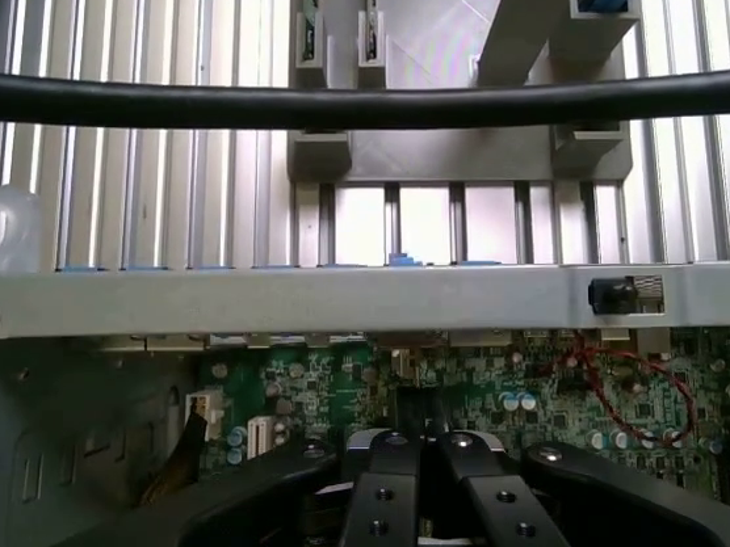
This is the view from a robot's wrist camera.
Please determine how far apart point (353, 150) and the motherboard at (510, 388) are. Answer in cm. Digits only.
16.5

What is the distance between the camera and the motherboard at (510, 388) (cm)? Digits only.
27.7

What's the camera's distance to point (569, 388) (cm)? Digits only.
27.3

How far does point (524, 364) lie from the point of view of this shot (cm)? Digits only.
27.7

Checking: how far is point (678, 467) from my camera right now (cm)? Digits only.
26.7

